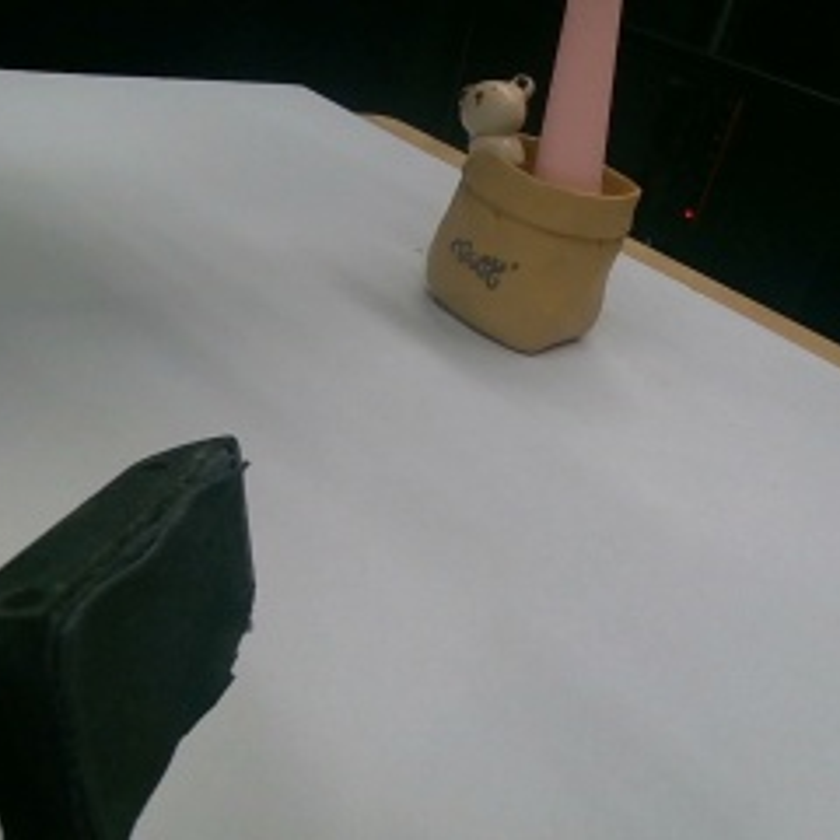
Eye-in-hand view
From where the picture was taken, the holder is about 31.8cm away.
A grasp on the holder requires a jaw opening of about 7.5cm.
